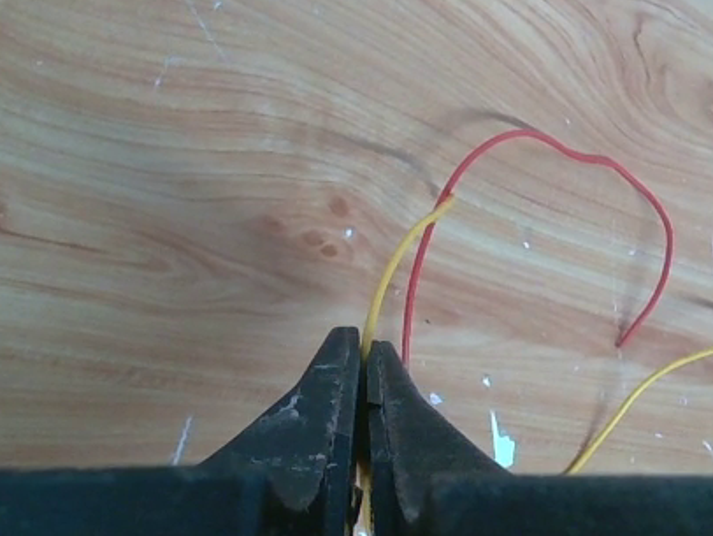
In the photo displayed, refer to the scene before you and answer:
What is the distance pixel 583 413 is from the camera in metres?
0.213

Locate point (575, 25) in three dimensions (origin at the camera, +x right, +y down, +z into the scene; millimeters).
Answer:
(70, -77, 216)

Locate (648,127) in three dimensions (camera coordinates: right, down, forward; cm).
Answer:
(10.0, -4.8, 23.1)

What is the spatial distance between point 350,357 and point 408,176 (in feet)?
0.236

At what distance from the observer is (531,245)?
0.672ft

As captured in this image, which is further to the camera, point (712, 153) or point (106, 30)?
point (712, 153)

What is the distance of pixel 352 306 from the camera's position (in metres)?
0.176

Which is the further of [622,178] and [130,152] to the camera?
[622,178]

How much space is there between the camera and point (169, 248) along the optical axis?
0.509 ft

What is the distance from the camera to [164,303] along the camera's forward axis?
0.154m

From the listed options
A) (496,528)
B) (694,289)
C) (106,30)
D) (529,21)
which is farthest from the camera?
(694,289)

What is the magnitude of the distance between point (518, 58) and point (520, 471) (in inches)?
4.83

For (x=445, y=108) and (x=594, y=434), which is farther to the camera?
(x=594, y=434)

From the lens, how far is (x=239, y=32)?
16.4cm

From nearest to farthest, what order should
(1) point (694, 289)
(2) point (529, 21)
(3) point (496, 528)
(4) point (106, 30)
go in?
1. (3) point (496, 528)
2. (4) point (106, 30)
3. (2) point (529, 21)
4. (1) point (694, 289)

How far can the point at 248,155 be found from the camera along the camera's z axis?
0.540ft

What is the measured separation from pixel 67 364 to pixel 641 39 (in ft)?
0.673

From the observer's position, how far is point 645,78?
23.1 cm

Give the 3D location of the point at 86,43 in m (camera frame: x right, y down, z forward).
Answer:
(-0.058, -0.049, 0.148)

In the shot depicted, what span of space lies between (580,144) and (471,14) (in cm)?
5.4

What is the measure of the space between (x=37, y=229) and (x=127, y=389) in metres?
0.039

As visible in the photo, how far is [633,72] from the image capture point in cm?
22.8

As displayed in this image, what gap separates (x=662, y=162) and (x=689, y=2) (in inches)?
2.43
